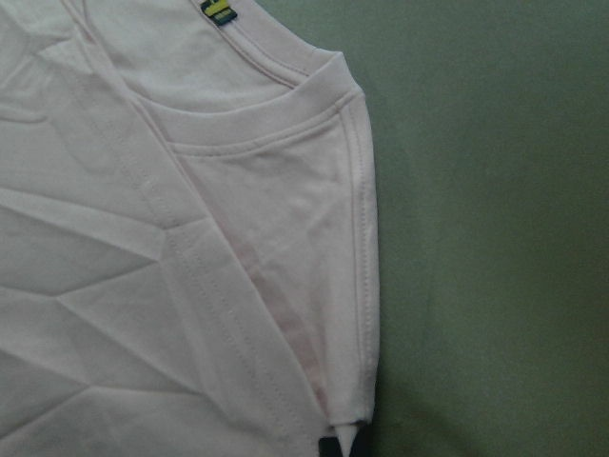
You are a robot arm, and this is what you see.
Find the real distance, not the image one, between the spot at (x=592, y=17) and the spot at (x=338, y=387). Report lengths in cm. Answer in JSON.
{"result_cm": 20.7}

Is the spot at (x=123, y=388) nearer to the camera than the spot at (x=592, y=17), or the other way round? Answer in JSON.
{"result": "spot at (x=123, y=388)"}

From this vantage point, how far off is the spot at (x=335, y=135) (cm)? Answer in JSON.
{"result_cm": 19.6}

Report the depth value at the spot at (x=429, y=405). Report lengths in cm. Answer in JSON.
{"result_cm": 16.9}

If I'm looking through this camera, how far away is the spot at (x=338, y=387) (cm)? Answer in JSON.
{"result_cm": 16.7}

Please estimate how far the spot at (x=335, y=135) lies from the spot at (x=514, y=375). Report lengths in cm. Answer in JSON.
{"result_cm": 12.2}

